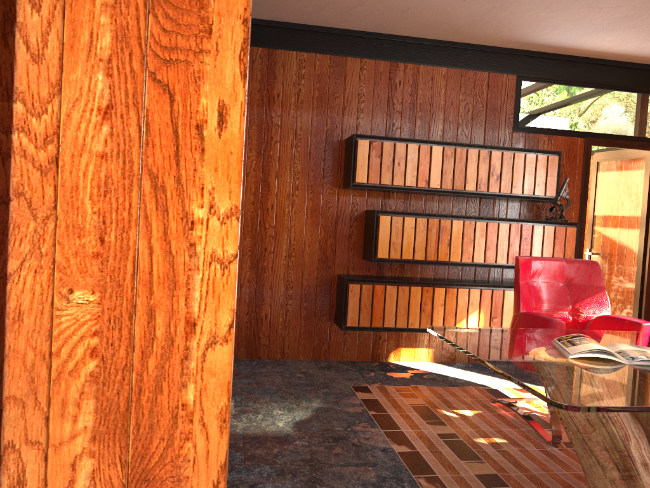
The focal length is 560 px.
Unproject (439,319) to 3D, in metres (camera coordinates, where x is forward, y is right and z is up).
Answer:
(4.25, 0.87, -0.57)

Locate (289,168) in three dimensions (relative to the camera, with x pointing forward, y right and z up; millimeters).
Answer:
(4328, -271, 578)

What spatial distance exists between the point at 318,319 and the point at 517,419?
5.51 feet

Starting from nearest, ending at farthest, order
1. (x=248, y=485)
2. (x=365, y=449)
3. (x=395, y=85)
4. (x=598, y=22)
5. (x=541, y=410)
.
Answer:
(x=248, y=485) → (x=365, y=449) → (x=541, y=410) → (x=598, y=22) → (x=395, y=85)

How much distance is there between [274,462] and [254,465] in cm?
10

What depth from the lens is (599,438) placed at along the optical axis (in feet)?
6.77

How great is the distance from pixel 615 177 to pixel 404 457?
384 cm

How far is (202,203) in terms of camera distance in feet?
2.87

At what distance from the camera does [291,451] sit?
2.68 metres

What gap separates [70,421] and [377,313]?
3.41 metres

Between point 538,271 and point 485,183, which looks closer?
point 538,271

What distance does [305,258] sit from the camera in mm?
4387

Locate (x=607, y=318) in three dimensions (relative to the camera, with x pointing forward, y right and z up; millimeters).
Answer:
(3304, 1656, -434)

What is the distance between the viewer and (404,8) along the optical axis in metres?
3.84

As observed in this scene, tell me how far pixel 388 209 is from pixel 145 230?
3705mm

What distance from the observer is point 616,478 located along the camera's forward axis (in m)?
2.09

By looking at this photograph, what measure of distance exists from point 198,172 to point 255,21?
3.70 m

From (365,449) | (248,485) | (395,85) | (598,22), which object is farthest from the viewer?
(395,85)

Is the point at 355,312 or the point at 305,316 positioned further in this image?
the point at 305,316

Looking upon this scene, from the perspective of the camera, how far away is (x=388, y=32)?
433 centimetres

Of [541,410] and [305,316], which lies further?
[305,316]

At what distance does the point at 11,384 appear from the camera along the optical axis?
2.76 ft

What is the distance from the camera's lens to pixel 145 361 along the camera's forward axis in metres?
0.87
